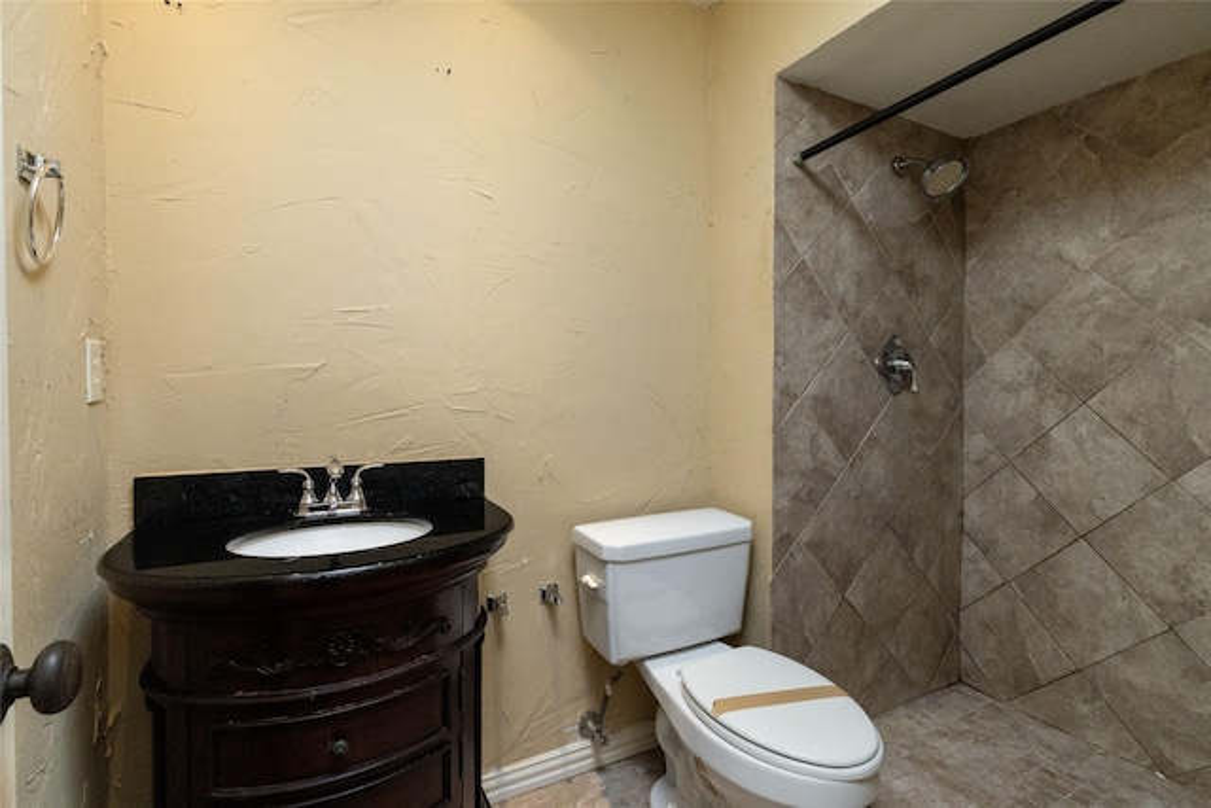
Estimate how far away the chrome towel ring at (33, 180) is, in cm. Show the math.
Edge pixels: (23, 145), (38, 268)
True span ≈ 18.1 cm
Apparent span = sqrt((38 - 23)^2 + (268 - 145)^2) = 124 px
Focal length ≈ 590 px
Distance = focal length * true span / apparent span = 590 * 18.1 / 124 = 86.1 cm
